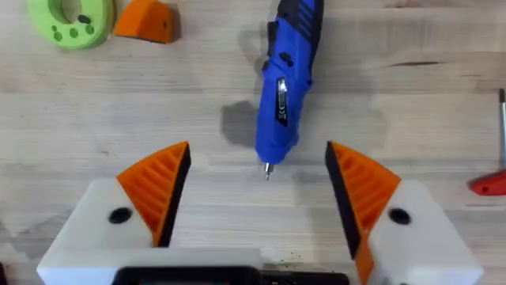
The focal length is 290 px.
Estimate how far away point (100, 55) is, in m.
0.338
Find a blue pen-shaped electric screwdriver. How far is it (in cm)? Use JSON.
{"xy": [294, 32], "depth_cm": 28.5}
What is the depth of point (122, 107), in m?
0.353
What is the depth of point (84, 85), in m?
0.348
